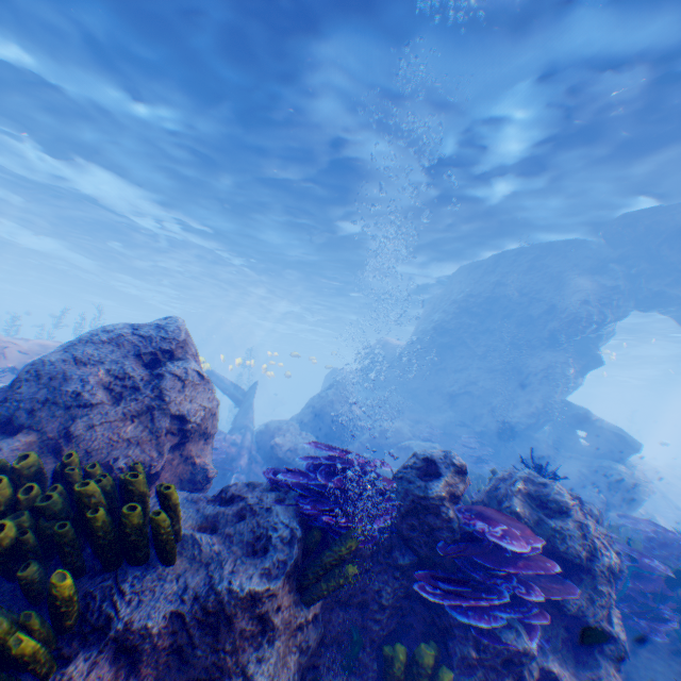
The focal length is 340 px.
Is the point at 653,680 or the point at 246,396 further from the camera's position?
the point at 246,396

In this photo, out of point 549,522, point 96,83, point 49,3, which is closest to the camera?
point 549,522

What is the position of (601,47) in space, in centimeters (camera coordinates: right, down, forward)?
(598, -672, 780)

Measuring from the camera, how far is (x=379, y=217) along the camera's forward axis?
16328 millimetres

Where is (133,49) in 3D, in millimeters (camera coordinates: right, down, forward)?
(-5860, -8240, 9641)

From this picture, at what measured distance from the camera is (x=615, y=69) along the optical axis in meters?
8.23

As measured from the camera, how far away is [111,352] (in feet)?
14.0

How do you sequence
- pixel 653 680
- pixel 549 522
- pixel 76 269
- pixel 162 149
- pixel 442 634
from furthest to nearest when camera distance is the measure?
pixel 76 269, pixel 162 149, pixel 653 680, pixel 549 522, pixel 442 634

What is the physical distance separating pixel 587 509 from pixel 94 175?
2196 centimetres

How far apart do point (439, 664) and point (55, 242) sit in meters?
35.3

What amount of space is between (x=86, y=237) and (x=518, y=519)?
31194mm

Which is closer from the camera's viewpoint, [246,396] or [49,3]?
[49,3]

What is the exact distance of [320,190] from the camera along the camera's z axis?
1493 centimetres

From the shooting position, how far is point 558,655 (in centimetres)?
367

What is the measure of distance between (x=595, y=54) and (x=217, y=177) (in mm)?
13465

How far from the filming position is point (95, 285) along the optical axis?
4069cm

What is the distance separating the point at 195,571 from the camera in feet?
8.71

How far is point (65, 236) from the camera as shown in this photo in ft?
84.0

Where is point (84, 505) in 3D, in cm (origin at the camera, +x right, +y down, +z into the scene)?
(-184, 119, 244)

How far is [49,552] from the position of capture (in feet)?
8.29

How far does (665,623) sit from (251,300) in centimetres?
3541

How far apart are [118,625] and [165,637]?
33cm
